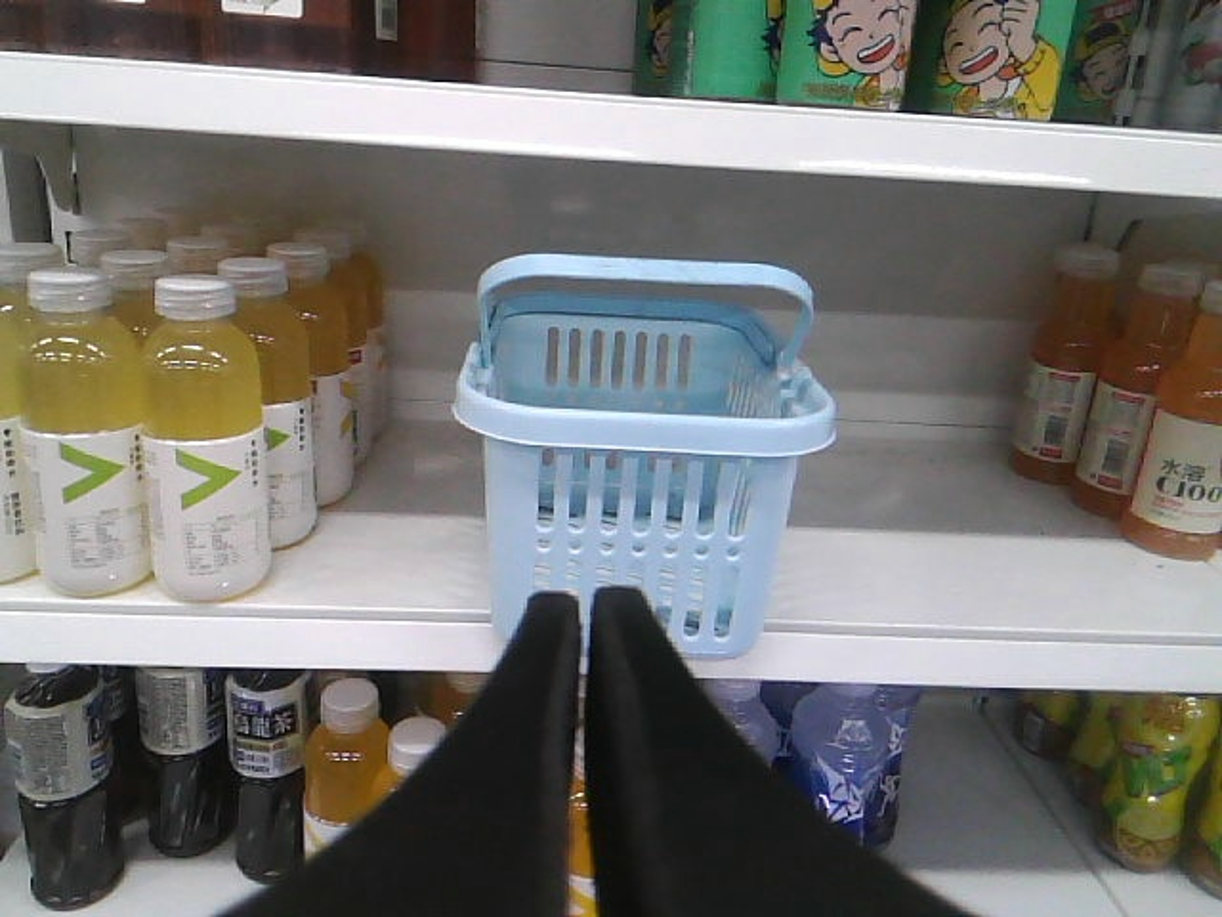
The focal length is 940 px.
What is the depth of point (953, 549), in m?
0.683
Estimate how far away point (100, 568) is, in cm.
53.8
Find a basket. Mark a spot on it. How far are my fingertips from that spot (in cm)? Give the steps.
Where the fingertips would meet: pixel (589, 657), depth ≈ 12.0 cm
Basket: pixel (648, 449), depth ≈ 45.4 cm
Forward = object depth − fingertip depth = 45.4 − 12.0 = 33.4 cm
Right of the fingertips ≈ 2.9 cm
Down from the fingertips ≈ -1.7 cm
Total distance = √(forward² + right² + down²) = √(33.4² + 2.9² + (-1.7)²) = 33.6 cm
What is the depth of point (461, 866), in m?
0.063
